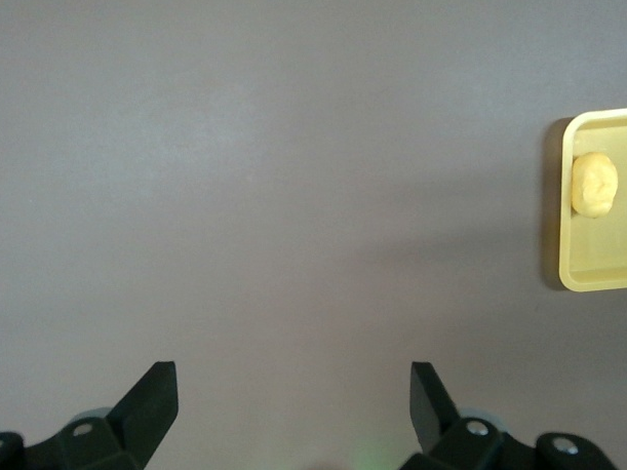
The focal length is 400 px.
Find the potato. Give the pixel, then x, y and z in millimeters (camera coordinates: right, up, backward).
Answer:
(594,184), at (384, 69, -533)

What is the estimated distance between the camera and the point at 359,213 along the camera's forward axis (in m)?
0.599

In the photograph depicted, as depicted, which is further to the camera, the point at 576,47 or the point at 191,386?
the point at 191,386

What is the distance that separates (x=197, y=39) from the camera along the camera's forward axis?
560 millimetres

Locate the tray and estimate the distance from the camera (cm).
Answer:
(603, 275), 60.2 cm

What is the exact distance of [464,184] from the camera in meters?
0.586

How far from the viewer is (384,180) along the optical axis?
1.932 feet

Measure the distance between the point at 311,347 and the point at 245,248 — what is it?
19.1cm

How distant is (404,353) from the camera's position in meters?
0.638

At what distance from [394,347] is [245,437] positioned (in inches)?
11.78

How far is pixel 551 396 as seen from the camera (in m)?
0.644

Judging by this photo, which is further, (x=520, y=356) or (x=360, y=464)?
(x=360, y=464)

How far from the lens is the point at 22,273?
24.92 inches

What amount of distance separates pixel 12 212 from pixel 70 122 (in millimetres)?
171

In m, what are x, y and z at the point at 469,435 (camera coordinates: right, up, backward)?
(0.040, -0.052, -0.101)

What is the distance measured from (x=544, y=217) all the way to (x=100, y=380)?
0.760m

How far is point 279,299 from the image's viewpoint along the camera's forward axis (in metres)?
0.628

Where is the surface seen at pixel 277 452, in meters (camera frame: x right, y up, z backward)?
(-0.062, -0.374, -0.678)

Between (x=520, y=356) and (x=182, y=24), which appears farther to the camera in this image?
(x=520, y=356)
